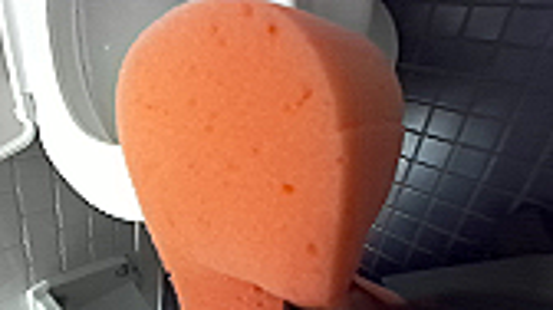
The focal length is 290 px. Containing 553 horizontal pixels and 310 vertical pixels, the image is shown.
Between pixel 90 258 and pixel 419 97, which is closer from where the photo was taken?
pixel 419 97

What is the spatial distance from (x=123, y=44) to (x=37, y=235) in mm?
633

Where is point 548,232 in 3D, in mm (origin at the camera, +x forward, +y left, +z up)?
(391, -383, -103)

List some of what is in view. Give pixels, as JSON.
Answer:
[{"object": "sponge", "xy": [245, 150]}]

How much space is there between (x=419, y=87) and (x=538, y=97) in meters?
0.151

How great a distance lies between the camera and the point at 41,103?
404mm

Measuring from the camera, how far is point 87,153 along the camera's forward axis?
0.348 metres

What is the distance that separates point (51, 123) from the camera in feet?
1.318

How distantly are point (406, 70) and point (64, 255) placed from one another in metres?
1.003

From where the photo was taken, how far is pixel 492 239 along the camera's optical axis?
0.460m

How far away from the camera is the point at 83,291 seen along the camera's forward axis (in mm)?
899

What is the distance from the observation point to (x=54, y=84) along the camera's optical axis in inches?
14.98

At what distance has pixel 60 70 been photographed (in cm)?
38.6

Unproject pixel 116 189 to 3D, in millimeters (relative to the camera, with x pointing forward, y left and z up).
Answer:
(308, 163, -34)

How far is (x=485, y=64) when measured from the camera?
0.421 metres

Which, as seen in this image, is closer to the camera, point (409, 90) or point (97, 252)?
point (409, 90)

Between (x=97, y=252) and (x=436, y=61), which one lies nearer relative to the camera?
(x=436, y=61)

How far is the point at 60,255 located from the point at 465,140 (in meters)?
1.040
